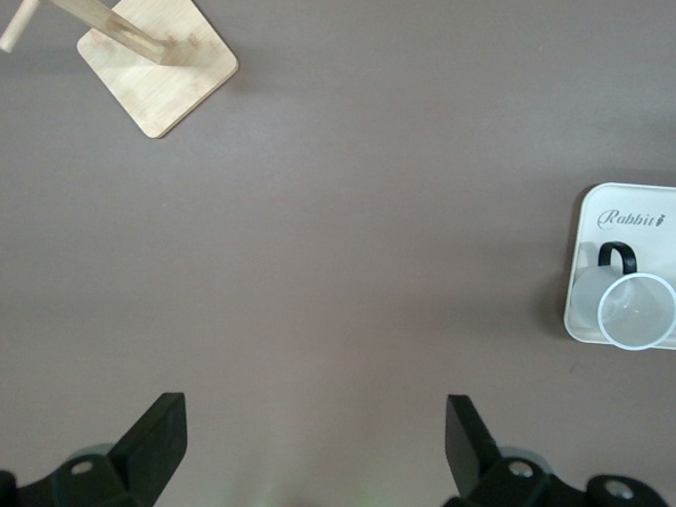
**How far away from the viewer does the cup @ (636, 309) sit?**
It's roughly 59.6 cm from the lens.

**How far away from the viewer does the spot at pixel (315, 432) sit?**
It's roughly 66.3 cm from the lens.

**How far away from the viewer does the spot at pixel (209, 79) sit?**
It's roughly 58.5 cm from the lens.

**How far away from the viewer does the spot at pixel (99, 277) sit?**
It's roughly 64.5 cm from the lens.

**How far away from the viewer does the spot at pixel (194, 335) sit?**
It's roughly 65.0 cm from the lens.

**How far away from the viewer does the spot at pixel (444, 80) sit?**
It's roughly 57.6 cm from the lens.

